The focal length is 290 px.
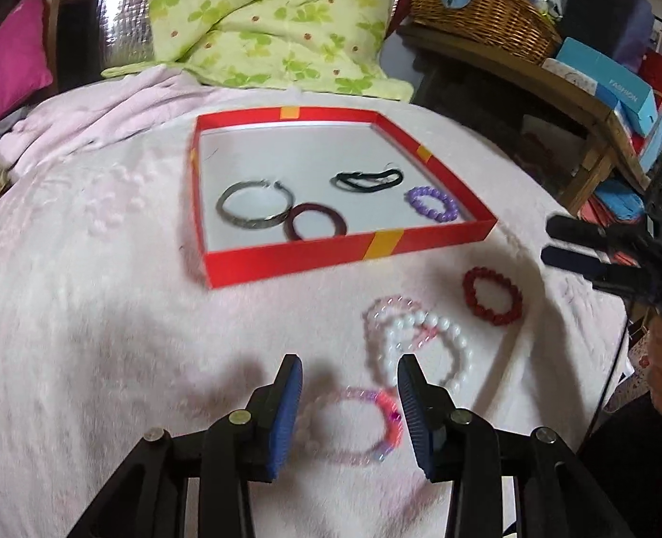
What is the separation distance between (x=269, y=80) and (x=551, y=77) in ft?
2.07

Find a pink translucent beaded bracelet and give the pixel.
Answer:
[353,425]

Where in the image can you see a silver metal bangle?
(253,204)

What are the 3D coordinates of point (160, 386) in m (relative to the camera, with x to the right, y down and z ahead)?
(-0.096, 0.063, 0.132)

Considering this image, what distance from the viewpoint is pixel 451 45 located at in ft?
2.02

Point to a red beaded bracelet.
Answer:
[491,296]

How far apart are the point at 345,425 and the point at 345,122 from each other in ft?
1.31

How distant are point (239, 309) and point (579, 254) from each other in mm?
263

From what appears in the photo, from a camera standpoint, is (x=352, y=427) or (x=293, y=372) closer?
(x=293, y=372)

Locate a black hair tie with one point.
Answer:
(369, 180)

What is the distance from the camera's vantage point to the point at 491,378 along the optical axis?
0.556 feet

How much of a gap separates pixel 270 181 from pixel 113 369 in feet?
0.68

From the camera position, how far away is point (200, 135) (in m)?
0.32

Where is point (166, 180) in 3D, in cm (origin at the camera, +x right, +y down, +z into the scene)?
(-17.1, -9.4, 25.8)

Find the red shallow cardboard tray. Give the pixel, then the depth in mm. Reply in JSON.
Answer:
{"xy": [348, 251], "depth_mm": 204}

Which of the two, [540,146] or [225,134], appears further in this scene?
[540,146]

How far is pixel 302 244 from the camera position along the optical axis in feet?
0.59

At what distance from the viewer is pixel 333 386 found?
15.4 cm

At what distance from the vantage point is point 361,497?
0.12 metres

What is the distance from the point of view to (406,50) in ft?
2.87

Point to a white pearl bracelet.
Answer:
(424,351)

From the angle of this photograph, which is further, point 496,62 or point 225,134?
point 496,62

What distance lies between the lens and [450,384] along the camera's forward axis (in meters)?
0.16
